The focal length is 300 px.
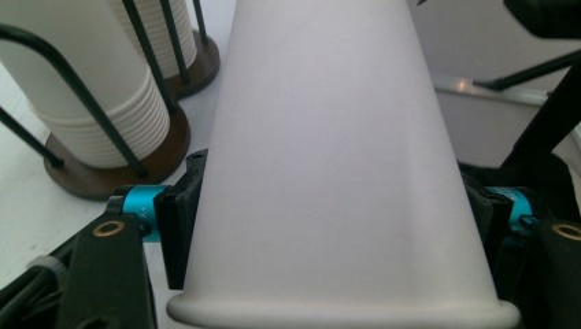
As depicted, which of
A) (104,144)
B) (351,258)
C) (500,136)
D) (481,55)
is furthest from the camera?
(481,55)

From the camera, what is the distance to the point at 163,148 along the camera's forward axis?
231 mm

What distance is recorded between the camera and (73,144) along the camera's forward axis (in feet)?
0.64

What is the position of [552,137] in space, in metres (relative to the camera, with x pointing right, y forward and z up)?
(0.399, 0.448, 0.041)

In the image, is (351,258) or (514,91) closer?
(351,258)

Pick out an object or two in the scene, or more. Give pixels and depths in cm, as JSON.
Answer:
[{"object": "cup", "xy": [329, 158], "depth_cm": 7.1}]

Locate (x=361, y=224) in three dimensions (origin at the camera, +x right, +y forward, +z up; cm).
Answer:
(1.5, 6.5, -1.3)

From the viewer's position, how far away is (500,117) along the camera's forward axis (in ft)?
3.63

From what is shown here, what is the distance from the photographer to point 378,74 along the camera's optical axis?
0.08 meters

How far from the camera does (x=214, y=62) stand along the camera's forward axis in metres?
0.30

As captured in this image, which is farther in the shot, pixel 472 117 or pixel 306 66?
pixel 472 117

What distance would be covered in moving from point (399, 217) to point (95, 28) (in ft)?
0.59

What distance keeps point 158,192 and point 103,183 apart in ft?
0.52

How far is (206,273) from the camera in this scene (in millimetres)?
65

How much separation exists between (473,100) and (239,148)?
1.35m

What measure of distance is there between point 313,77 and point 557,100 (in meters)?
0.50

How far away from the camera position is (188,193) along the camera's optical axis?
8.1cm

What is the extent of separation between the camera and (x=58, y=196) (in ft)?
0.71
